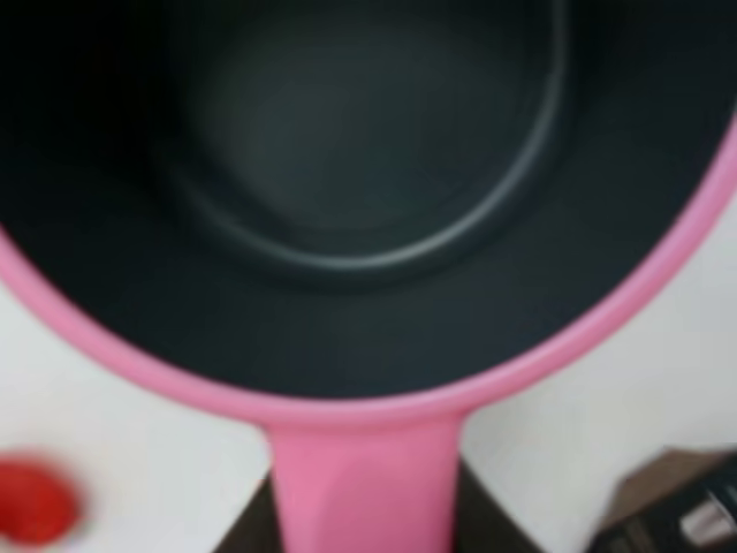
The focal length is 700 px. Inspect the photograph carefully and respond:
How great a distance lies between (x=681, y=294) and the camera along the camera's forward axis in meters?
0.229

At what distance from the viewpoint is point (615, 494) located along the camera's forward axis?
0.783 ft

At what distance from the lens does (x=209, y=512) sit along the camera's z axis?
27.5cm

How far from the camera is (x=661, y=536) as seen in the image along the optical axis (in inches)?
9.07

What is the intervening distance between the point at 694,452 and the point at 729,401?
0.067 ft

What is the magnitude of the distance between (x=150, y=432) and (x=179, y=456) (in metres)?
0.015

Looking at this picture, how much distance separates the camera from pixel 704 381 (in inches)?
9.29

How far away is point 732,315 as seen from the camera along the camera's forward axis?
23.1cm

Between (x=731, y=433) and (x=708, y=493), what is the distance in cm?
2.1

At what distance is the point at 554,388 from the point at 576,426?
1.6 cm

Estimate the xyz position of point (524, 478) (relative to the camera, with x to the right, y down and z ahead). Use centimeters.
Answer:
(5.6, 7.3, 25.0)

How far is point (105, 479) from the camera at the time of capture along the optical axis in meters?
0.279

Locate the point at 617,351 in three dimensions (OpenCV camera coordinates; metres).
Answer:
(0.085, 0.027, 0.240)

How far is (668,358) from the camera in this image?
237 mm
